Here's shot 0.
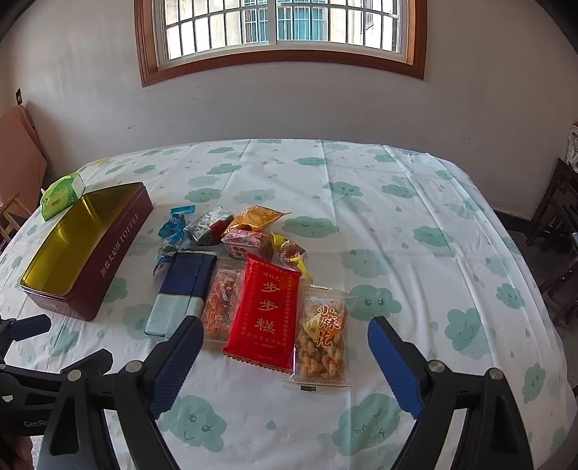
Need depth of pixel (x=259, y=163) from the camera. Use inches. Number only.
18.2
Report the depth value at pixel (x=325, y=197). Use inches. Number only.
14.3
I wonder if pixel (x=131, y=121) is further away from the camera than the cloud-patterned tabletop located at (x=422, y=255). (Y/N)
Y
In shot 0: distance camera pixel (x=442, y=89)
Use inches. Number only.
33.9
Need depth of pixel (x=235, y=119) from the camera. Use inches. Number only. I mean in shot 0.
44.5
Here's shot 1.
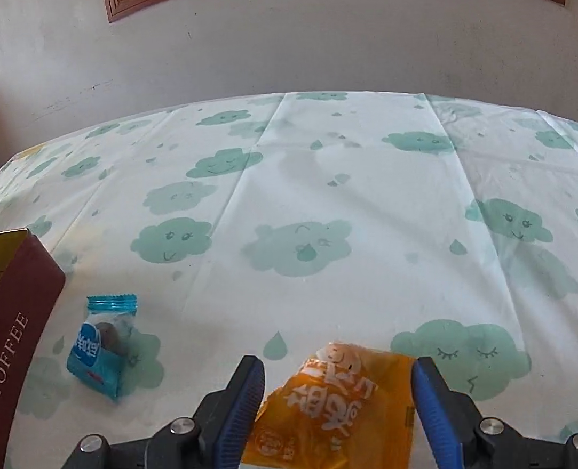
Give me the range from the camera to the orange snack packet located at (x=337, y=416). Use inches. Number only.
3.7
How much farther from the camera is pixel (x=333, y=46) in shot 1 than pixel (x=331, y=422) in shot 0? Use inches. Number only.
29.7
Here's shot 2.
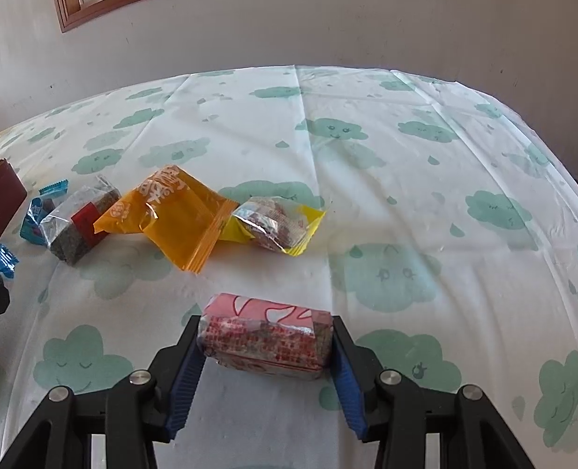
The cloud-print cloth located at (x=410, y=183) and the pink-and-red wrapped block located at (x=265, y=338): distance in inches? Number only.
6.5
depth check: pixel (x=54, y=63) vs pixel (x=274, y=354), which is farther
pixel (x=54, y=63)
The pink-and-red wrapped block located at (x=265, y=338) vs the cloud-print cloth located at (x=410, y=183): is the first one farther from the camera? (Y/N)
N
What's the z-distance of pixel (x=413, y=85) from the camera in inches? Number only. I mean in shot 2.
14.8
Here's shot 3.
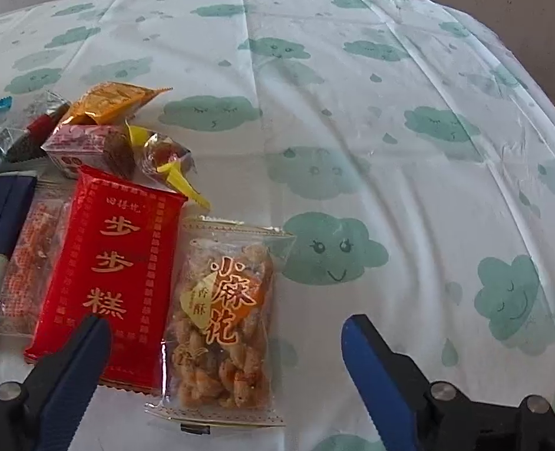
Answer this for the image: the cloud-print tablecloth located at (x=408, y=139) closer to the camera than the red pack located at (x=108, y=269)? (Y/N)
N
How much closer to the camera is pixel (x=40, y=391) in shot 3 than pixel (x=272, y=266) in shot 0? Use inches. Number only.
6.6
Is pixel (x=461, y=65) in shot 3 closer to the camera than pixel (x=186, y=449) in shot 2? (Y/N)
N
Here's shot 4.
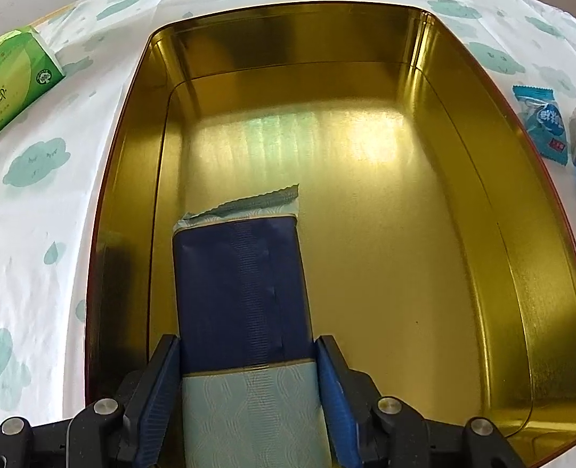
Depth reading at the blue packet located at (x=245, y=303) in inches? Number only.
4.5
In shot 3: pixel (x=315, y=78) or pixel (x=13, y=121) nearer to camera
pixel (x=13, y=121)
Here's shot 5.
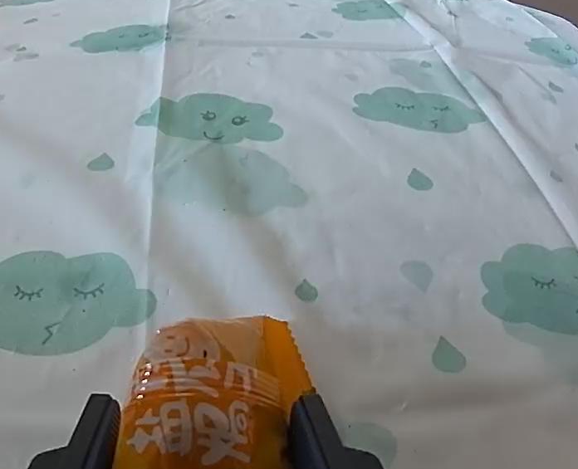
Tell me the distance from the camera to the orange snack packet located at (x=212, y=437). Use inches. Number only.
3.5
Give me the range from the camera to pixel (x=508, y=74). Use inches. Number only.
12.0
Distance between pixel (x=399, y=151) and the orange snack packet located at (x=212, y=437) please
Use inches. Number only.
6.6
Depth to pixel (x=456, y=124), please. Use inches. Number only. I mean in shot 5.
9.8
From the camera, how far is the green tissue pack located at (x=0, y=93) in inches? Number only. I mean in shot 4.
7.4
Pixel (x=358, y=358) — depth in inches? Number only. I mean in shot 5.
5.8
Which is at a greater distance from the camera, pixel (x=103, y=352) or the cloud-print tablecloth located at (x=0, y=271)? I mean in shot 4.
cloud-print tablecloth located at (x=0, y=271)
